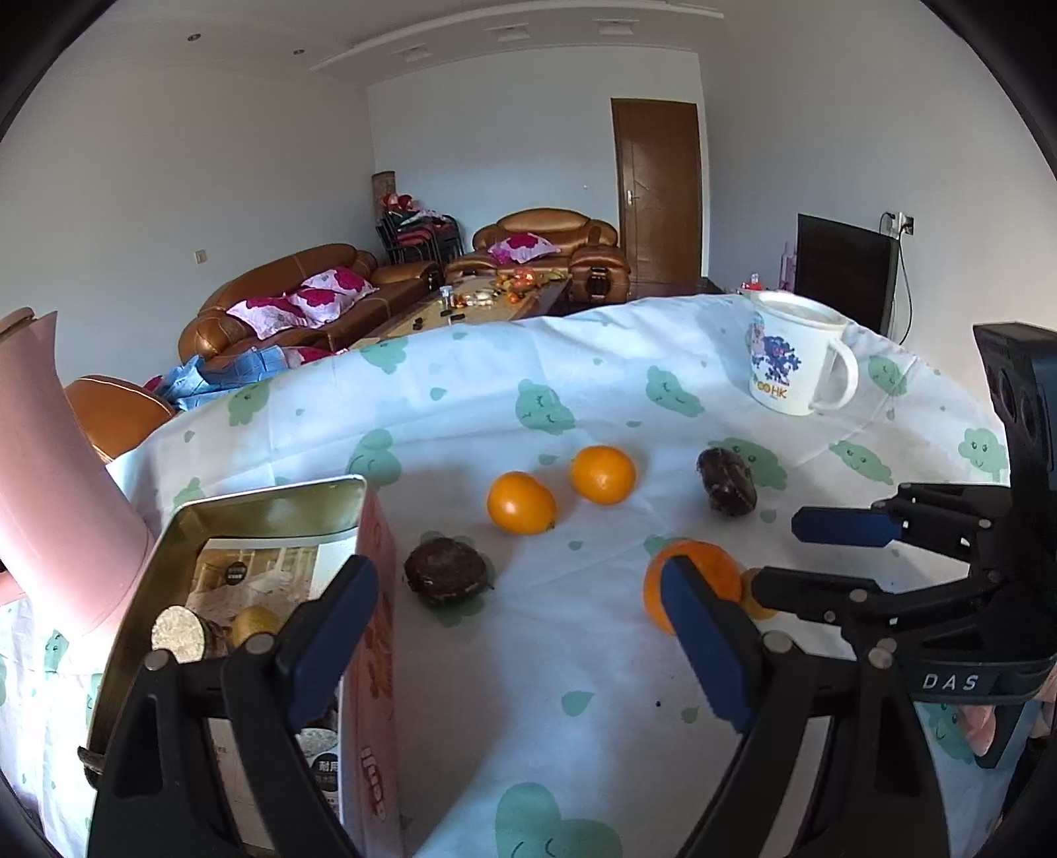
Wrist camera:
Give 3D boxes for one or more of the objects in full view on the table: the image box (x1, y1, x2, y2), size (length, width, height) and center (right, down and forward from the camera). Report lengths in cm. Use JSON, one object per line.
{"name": "dark brown dried mushroom", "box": [404, 537, 489, 605], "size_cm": [3.5, 3.3, 2.4], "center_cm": [-4.0, 7.4, 18.8]}
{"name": "large orange fruit", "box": [487, 472, 557, 535], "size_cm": [3.5, 2.6, 2.8], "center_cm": [-0.3, 4.6, 22.4]}

